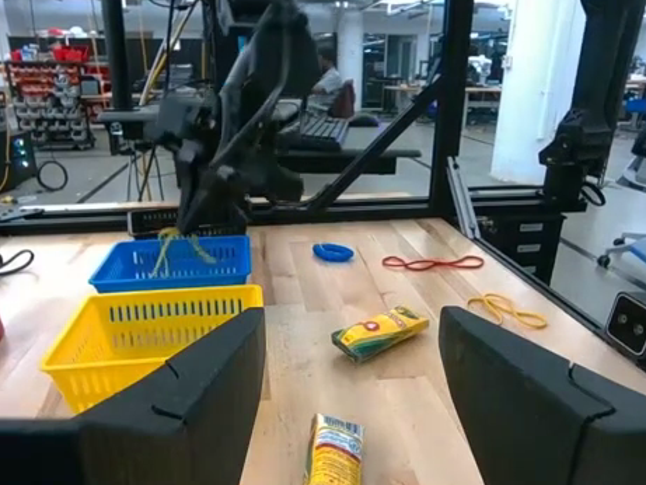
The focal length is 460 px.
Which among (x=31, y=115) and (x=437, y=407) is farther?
(x=31, y=115)

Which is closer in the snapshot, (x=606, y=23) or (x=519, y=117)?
(x=606, y=23)

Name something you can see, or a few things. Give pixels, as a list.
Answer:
- blue basket [192,265]

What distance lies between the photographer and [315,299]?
513 millimetres

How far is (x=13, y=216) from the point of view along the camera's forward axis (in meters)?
0.737

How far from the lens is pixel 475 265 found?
0.602 meters

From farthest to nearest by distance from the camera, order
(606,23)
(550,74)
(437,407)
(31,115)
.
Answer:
1. (31,115)
2. (550,74)
3. (606,23)
4. (437,407)

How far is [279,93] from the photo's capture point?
1.317ft

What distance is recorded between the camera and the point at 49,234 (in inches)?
27.75

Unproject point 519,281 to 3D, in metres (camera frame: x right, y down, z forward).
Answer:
(0.240, 0.047, 0.559)

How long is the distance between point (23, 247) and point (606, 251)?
2.978 metres

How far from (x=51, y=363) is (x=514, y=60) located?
3873 millimetres

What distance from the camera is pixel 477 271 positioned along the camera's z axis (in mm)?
587

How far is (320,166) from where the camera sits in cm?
111.4

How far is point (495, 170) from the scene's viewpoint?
3818 millimetres

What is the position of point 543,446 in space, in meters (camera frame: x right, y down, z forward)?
(0.033, 0.031, 0.068)

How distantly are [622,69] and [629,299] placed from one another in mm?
497

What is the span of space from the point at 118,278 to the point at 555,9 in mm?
3643
